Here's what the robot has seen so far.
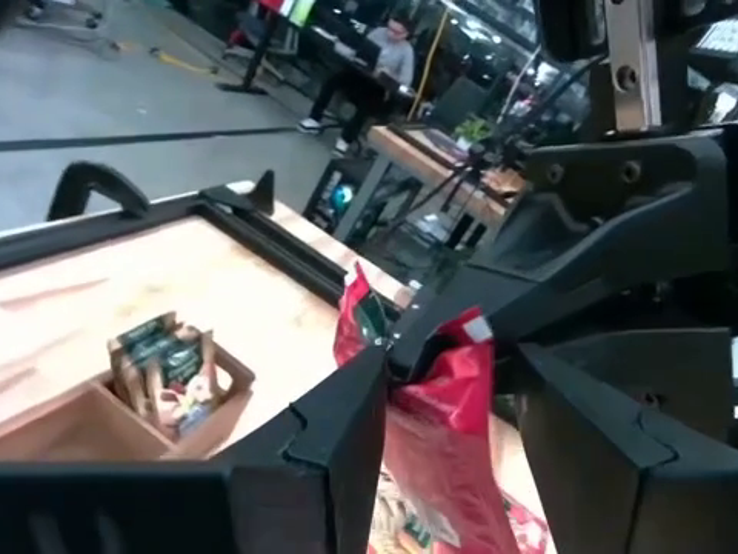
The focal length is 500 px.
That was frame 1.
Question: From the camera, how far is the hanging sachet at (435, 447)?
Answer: 9.8 centimetres

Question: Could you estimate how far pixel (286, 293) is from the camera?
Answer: 61.8 centimetres

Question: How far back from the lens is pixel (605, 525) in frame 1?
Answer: 6.5 centimetres

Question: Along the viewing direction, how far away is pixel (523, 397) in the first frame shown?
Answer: 9.5 centimetres

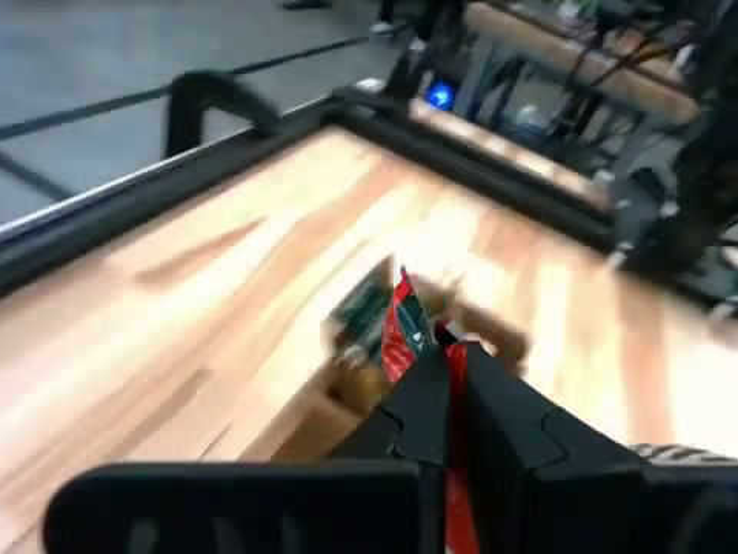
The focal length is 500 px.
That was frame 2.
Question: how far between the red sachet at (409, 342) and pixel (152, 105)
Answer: 231.0 centimetres

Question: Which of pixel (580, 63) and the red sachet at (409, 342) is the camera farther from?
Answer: Pixel (580, 63)

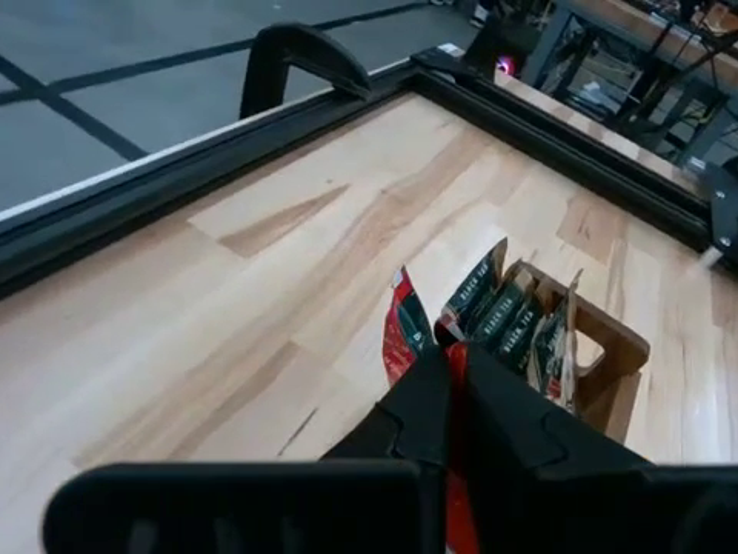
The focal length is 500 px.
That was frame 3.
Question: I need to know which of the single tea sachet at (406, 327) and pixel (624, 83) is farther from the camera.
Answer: Pixel (624, 83)

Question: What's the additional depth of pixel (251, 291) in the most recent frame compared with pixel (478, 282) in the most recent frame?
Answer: 6.0 centimetres

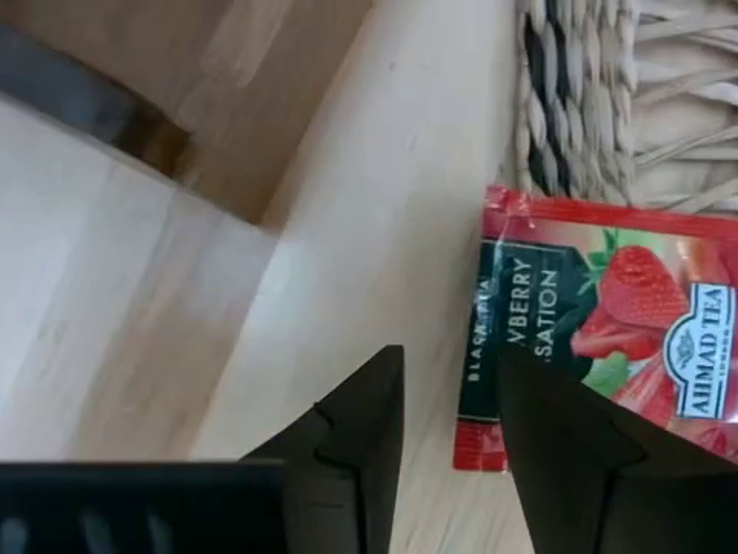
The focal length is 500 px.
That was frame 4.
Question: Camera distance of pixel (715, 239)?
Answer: 11.1 centimetres

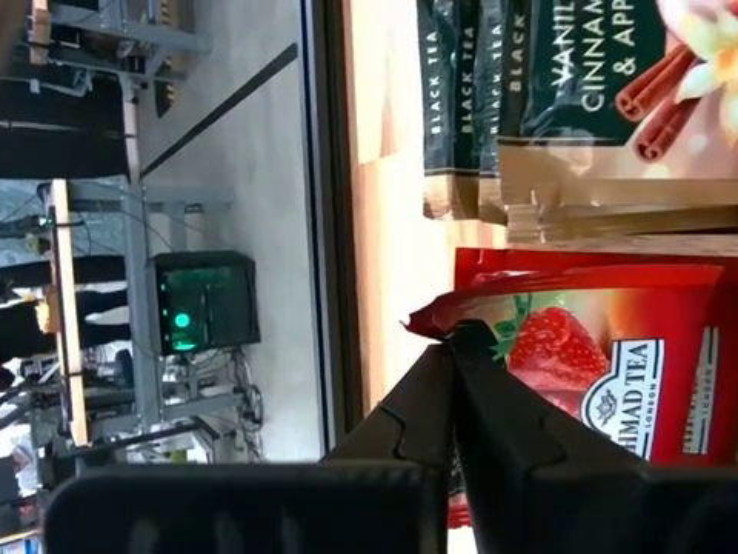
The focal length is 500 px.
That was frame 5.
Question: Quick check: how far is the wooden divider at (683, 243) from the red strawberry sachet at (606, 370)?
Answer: 3.1 centimetres

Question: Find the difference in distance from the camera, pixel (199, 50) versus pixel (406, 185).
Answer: 270.3 centimetres

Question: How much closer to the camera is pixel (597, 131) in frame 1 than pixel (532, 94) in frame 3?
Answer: 43.2 centimetres

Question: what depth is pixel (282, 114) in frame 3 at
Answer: 34.6 centimetres

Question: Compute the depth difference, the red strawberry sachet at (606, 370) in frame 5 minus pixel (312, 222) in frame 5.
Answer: -17.9 centimetres

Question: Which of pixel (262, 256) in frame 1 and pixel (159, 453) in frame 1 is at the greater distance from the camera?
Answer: Pixel (262, 256) in frame 1

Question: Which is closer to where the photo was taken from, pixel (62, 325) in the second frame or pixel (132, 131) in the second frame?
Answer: Pixel (62, 325) in the second frame

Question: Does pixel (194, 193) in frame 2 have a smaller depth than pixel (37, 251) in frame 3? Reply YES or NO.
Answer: NO

